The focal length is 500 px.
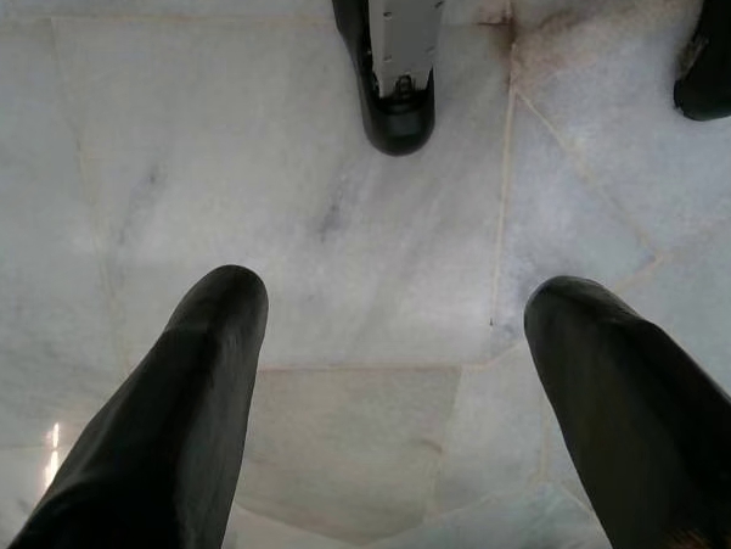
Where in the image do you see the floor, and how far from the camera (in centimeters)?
(338,201), 53.9 centimeters

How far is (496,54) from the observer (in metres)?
0.49

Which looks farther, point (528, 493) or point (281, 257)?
point (528, 493)

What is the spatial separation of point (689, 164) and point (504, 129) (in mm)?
208

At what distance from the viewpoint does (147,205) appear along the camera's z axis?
0.54m

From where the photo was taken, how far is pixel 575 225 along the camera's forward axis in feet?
1.80

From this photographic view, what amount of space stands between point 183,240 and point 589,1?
0.49m

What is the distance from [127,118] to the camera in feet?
1.67

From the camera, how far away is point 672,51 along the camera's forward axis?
1.621 ft

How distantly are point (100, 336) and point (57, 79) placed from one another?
289 millimetres

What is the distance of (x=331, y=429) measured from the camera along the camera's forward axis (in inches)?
24.37

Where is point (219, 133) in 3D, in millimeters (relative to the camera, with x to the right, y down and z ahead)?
(-152, -147, 514)

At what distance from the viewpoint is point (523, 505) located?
2.225 ft

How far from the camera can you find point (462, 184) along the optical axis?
0.53 m

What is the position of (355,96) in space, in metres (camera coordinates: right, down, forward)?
(-0.010, -0.180, 0.501)

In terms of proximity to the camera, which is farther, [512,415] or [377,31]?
[512,415]

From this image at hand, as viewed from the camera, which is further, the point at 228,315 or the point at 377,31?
the point at 377,31

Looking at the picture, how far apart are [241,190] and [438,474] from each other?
17.34 inches
